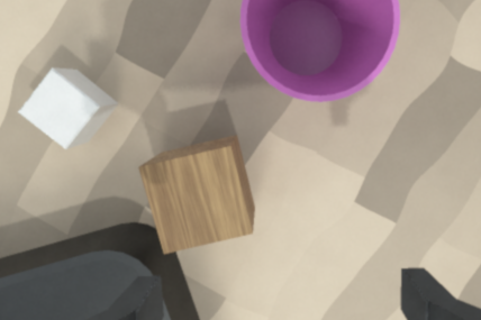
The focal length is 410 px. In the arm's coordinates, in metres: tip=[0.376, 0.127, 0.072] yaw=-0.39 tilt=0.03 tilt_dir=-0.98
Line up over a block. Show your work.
Block: at (199, 194)
Spot straight below the gripper: (274, 198)
Error right in the picture ≈ -0.043 m
Error up in the picture ≈ 0.018 m
Picture right, in the arm's axes = (cos(yaw), sin(yaw)) = (cos(-0.39), sin(-0.39)) = (0.925, -0.380)
Picture up, in the arm's axes = (-sin(yaw), cos(yaw)) = (0.380, 0.925)
Move = error right × picture right + error up × picture up = -0.043 × (0.925, -0.380) + 0.018 × (0.380, 0.925) = (-0.033, 0.033) m
Goal = tip + move = (0.376, 0.127) + (-0.033, 0.033) = (0.343, 0.160) m
Distance to move = √((-0.033)² + 0.033²) = 0.047 m
Lined up before the move (within 0.02 m)? 0.047 ≥ 0.02, so no
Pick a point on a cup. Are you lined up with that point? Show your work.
Cup: at (319, 18)
Spot straight below the gripper: (274, 198)
Error right in the picture ≈ 0.032 m
Error up in the picture ≈ 0.118 m
Picture right, in the arm's axes = (cos(yaw), sin(yaw)) = (cos(-0.39), sin(-0.39)) = (0.925, -0.380)
Picture up, in the arm's axes = (-sin(yaw), cos(yaw)) = (0.380, 0.925)
Move = error right × picture right + error up × picture up = 0.032 × (0.925, -0.380) + 0.118 × (0.380, 0.925) = (0.074, 0.097) m
Goal = tip + move = (0.376, 0.127) + (0.074, 0.097) = (0.450, 0.224) m
Distance to move = √(0.074² + 0.097²) = 0.122 m
Lined up (within 0.02 m)? 0.122 ≥ 0.02, so no
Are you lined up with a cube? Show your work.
Cube: at (67, 107)
Spot straight below the gripper: (274, 198)
Error right in the picture ≈ -0.118 m
Error up in the picture ≈ 0.068 m
Picture right, in the arm's axes = (cos(yaw), sin(yaw)) = (cos(-0.39), sin(-0.39)) = (0.925, -0.380)
Picture up, in the arm's axes = (-sin(yaw), cos(yaw)) = (0.380, 0.925)
Move = error right × picture right + error up × picture up = -0.118 × (0.925, -0.380) + 0.068 × (0.380, 0.925) = (-0.083, 0.108) m
Goal = tip + move = (0.376, 0.127) + (-0.083, 0.108) = (0.293, 0.235) m
Distance to move = √((-0.083)² + 0.108²) = 0.136 m
Lined up (within 0.02 m)? 0.136 ≥ 0.02, so no
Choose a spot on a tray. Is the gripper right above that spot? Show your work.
Tray: at (43, 311)
Spot straight below the gripper: (274, 198)
Error right in the picture ≈ -0.167 m
Error up in the picture ≈ -0.075 m
Picture right, in the arm's axes = (cos(yaw), sin(yaw)) = (cos(-0.39), sin(-0.39)) = (0.925, -0.380)
Picture up, in the arm's axes = (-sin(yaw), cos(yaw)) = (0.380, 0.925)
Move = error right × picture right + error up × picture up = -0.167 × (0.925, -0.380) + (-0.075) × (0.380, 0.925) = (-0.183, -0.006) m
Goal = tip + move = (0.376, 0.127) + (-0.183, -0.006) = (0.193, 0.121) m
Distance to move = √((-0.183)² + (-0.006)²) = 0.183 m
Lined up (within 0.02 m)? 0.183 ≥ 0.02, so no
